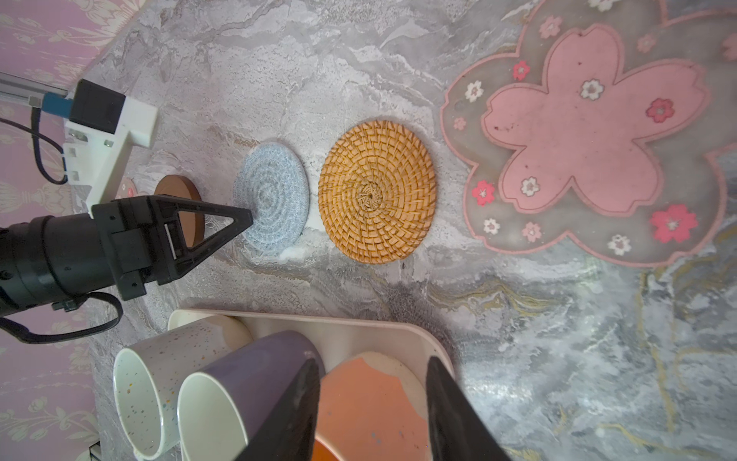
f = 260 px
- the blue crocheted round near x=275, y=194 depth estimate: 27 centimetres
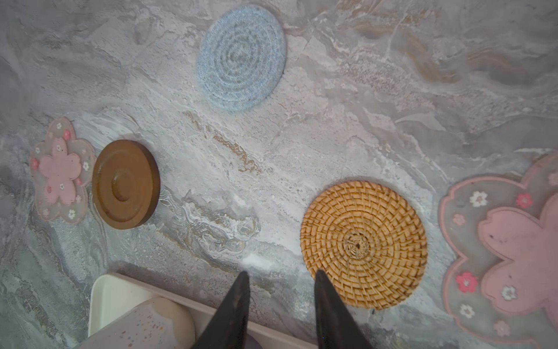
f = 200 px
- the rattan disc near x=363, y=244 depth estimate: 18 centimetres
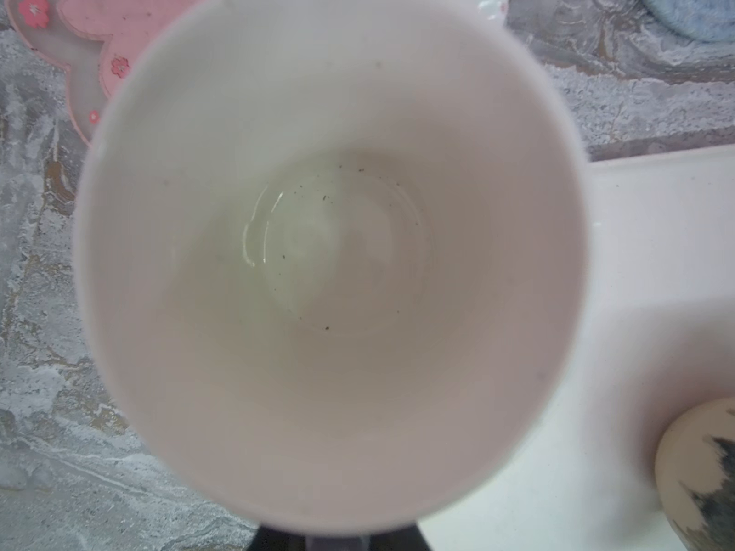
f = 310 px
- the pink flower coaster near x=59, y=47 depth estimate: 16 centimetres
